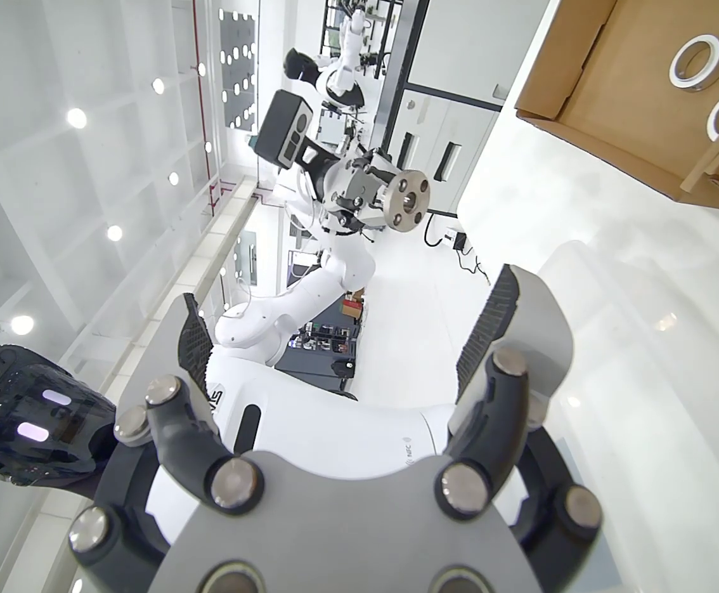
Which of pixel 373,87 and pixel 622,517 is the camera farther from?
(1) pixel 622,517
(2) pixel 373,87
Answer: 2
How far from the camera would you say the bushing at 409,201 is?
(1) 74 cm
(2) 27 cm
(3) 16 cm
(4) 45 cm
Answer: 2
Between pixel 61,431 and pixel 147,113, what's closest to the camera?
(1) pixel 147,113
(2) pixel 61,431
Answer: 2
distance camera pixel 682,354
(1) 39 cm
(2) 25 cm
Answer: 2
